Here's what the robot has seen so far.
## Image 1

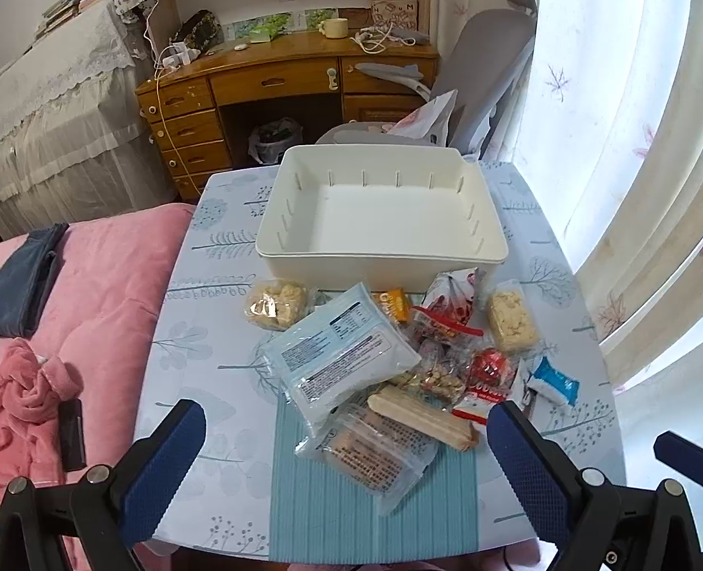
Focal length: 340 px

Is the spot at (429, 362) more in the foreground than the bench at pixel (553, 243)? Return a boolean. True
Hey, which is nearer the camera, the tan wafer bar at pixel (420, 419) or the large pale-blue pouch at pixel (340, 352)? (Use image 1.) The tan wafer bar is nearer.
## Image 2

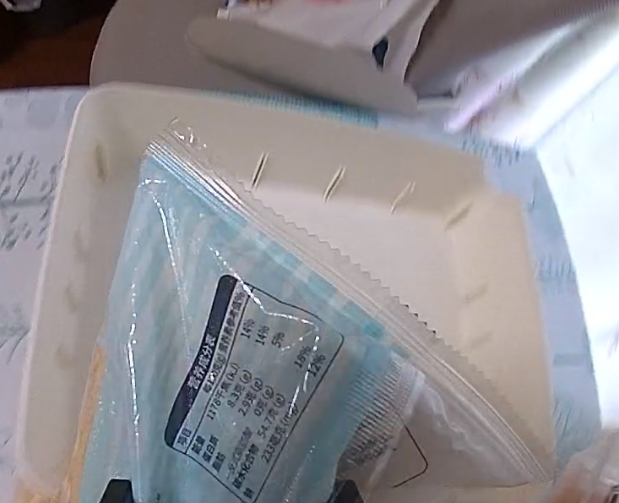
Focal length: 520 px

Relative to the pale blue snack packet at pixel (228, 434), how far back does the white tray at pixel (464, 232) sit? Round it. About 34 centimeters.
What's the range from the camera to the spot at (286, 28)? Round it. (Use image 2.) It's 67 centimeters away.
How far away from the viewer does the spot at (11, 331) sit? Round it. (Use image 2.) Estimated at 30 centimeters.
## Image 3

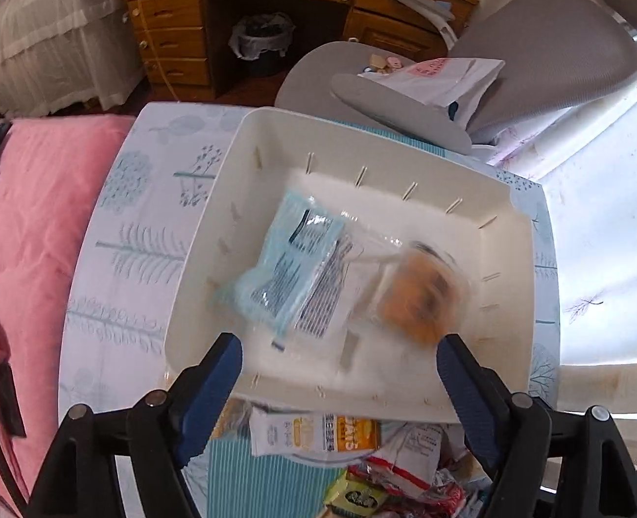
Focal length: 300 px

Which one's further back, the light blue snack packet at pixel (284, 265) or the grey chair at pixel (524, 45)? The grey chair is farther.
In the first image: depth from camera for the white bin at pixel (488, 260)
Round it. The camera is 38 centimeters from the white bin at pixel (488, 260).
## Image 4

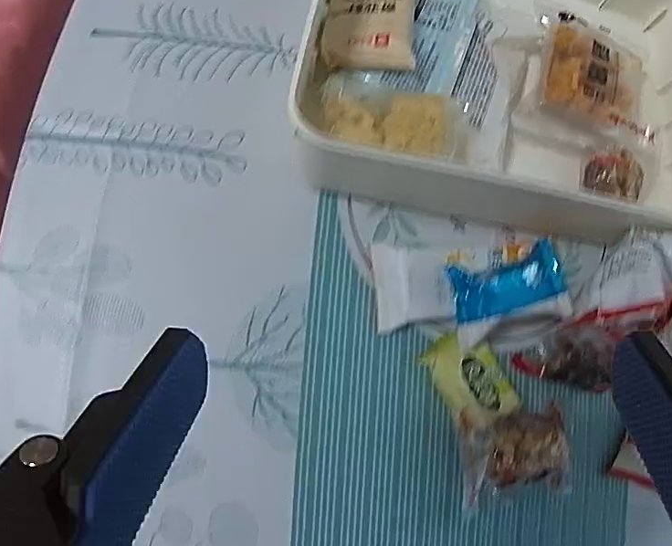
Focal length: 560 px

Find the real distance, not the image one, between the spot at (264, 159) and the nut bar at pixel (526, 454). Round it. approx 25 centimeters
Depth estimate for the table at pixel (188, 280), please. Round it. It's 33 centimeters away.
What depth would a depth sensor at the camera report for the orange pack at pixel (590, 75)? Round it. Close to 36 centimeters.
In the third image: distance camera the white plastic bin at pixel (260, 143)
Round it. 30 centimeters.
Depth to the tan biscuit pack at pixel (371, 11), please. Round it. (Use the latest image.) It's roughly 35 centimeters from the lens.
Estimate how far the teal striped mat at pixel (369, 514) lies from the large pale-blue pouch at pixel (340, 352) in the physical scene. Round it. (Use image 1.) They're about 19 centimeters apart.
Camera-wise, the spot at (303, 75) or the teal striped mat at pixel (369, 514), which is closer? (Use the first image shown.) The teal striped mat at pixel (369, 514) sits closer.
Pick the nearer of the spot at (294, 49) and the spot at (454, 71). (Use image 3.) The spot at (454, 71), I think.
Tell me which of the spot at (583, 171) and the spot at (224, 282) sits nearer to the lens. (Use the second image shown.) The spot at (224, 282) is closer to the camera.
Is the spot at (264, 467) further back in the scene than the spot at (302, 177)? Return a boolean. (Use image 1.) False
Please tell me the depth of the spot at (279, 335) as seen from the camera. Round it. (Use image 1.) Close to 41 centimeters.
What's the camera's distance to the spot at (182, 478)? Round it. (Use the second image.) Roughly 10 centimeters.
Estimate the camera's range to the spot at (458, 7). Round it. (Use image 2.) Somewhere near 58 centimeters.
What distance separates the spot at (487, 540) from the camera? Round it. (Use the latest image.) Somewhere near 33 centimeters.
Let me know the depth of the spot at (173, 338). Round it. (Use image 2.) 11 centimeters or so.
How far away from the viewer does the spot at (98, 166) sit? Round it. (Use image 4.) 34 centimeters from the camera.
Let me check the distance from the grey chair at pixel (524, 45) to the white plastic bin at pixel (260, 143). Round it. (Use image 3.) They're about 57 centimeters apart.
